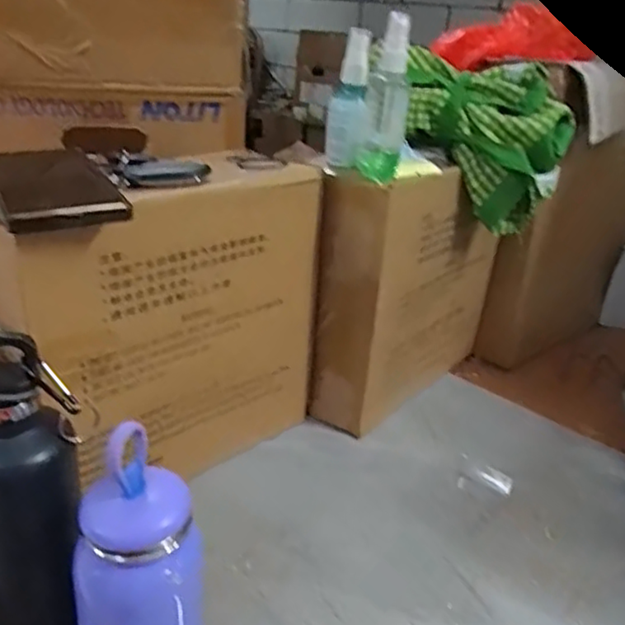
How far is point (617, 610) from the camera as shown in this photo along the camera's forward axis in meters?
0.503

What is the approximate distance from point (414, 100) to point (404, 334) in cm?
24.4

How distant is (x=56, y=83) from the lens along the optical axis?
2.203 feet

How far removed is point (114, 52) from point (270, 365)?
40.2 centimetres

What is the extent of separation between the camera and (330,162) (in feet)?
2.038

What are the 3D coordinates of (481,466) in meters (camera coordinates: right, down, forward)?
(0.173, 0.157, 0.649)

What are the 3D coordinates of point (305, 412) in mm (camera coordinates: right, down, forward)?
(-8, 111, 702)

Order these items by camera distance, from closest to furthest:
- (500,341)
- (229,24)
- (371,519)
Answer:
1. (371,519)
2. (229,24)
3. (500,341)

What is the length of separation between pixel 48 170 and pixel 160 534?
505mm

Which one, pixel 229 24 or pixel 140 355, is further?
pixel 229 24

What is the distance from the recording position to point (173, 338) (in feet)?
1.750

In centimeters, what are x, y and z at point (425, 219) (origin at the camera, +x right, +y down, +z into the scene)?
(11.2, -9.2, 63.1)

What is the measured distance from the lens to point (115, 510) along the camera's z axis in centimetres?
35.3

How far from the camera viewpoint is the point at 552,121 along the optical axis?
63.4 centimetres

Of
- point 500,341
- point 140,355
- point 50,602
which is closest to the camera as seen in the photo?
point 50,602

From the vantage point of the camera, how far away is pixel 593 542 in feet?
1.844

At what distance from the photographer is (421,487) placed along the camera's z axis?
2.050 ft

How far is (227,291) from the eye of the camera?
0.558 m

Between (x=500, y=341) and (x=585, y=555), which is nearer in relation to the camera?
(x=585, y=555)

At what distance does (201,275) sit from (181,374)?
91 mm

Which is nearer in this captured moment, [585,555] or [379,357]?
[585,555]

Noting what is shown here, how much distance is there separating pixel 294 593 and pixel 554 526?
249 mm
